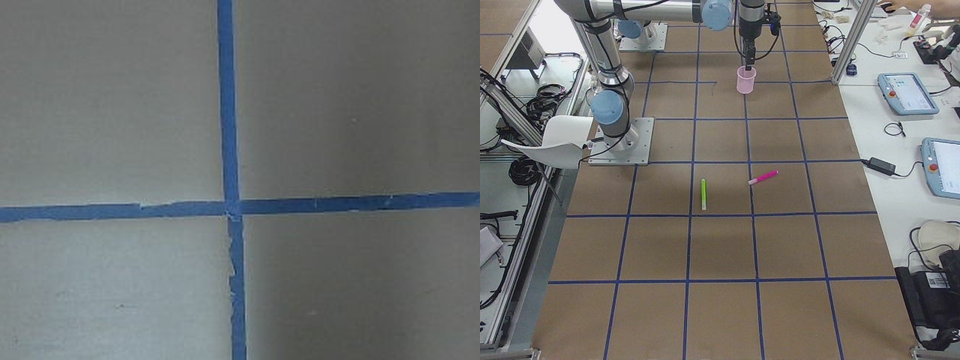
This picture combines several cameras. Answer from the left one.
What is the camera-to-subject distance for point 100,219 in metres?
0.46

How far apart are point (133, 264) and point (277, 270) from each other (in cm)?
9.8

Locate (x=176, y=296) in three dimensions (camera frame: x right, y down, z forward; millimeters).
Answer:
(-44, 79, 460)

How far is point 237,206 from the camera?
0.46 meters

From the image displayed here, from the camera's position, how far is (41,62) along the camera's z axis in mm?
456

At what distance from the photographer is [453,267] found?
45.5 cm

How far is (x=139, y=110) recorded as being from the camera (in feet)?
1.50

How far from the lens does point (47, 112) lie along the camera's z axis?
0.46 meters

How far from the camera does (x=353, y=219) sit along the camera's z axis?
17.92 inches

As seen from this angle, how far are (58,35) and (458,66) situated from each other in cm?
26.7

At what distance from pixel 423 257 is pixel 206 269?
0.15 meters

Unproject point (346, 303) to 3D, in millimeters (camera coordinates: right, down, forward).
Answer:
(72, 84, 458)

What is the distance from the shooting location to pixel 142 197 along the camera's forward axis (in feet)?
1.50

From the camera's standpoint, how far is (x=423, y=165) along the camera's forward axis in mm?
453

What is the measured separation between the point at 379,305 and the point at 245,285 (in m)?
0.09

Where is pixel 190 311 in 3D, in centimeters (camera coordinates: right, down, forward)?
(-3.4, 8.9, 46.0)

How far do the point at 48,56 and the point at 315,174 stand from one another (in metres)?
0.20

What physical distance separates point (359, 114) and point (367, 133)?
1.4 cm
